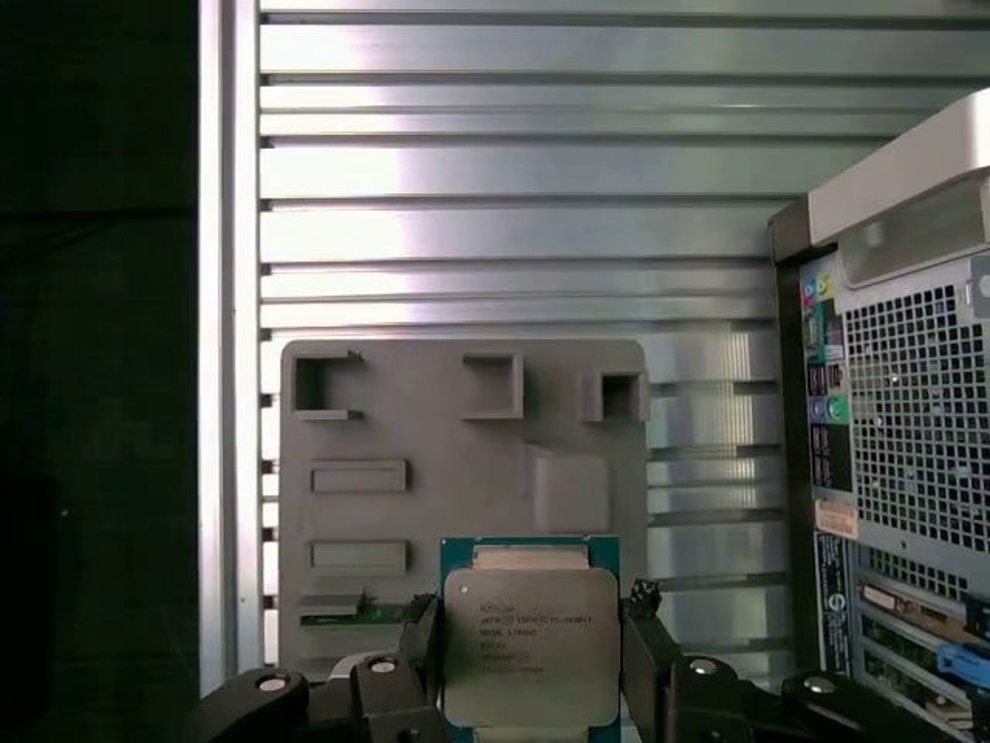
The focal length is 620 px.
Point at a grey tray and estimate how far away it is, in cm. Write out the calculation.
Pixel: (466, 449)
Edges: (279, 505), (645, 505)
Size in the image = 645 - 279 = 366 px
Actual size ≈ 21.8 cm
Distance = focal length * actual size / size in the image = 620 * 21.8 / 366 = 36.9 cm
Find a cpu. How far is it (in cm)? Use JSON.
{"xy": [529, 638], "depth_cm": 14.8}
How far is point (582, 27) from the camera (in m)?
0.39
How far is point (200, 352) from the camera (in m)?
0.37
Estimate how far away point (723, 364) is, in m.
0.38
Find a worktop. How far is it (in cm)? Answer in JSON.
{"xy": [542, 186], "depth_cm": 38.2}
